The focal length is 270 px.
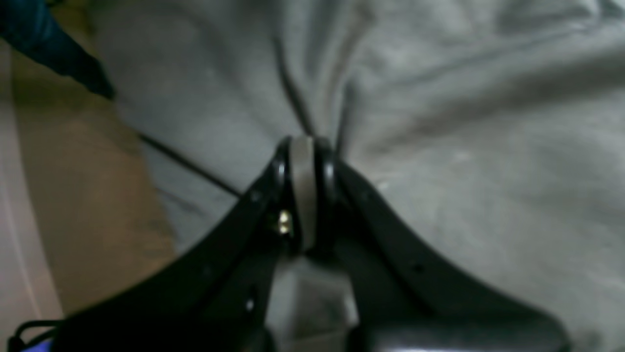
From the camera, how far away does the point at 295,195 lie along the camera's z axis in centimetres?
9.2

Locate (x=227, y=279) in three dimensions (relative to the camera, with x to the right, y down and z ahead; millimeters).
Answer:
(-18, 22, 58)

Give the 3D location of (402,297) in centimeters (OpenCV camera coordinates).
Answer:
(1.8, 2.5, 5.5)

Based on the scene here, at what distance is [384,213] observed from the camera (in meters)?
0.075

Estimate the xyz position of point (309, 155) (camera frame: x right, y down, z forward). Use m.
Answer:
(-0.001, -0.007, 0.093)

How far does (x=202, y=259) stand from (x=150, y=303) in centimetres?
1.3

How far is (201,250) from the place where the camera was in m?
0.063

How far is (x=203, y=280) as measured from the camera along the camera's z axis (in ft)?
0.178

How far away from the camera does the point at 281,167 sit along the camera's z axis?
94 millimetres

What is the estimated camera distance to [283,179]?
0.093m

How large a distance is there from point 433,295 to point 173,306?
49 mm

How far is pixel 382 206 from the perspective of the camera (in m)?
0.078

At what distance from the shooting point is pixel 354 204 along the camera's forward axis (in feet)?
0.262

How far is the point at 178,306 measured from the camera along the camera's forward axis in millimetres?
49
